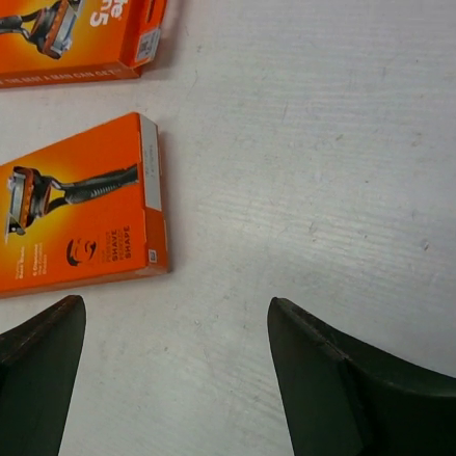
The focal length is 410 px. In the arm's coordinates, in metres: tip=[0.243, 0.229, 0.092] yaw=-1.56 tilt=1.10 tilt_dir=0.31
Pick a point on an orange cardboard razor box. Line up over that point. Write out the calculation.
Orange cardboard razor box: pixel (66, 215)
Going straight down, the gripper lands at: (256, 302)
Offset right in the picture: about -0.120 m
Offset up in the picture: about 0.058 m
Picture right, in the arm's axes = (cos(yaw), sin(yaw)) = (cos(-1.56), sin(-1.56)) = (0.011, -1.000)
Picture up, in the arm's axes = (-sin(yaw), cos(yaw)) = (1.000, 0.011)
Move = offset right * picture right + offset up * picture up = -0.120 * (0.011, -1.000) + 0.058 * (1.000, 0.011) = (0.057, 0.121) m
Target = tip + move = (0.243, 0.229) + (0.057, 0.121) = (0.300, 0.350) m
Distance to move = sqrt(0.057^2 + 0.121^2) = 0.134 m
Lined up to begin with (within 0.02 m)? 0.134 >= 0.02, so no
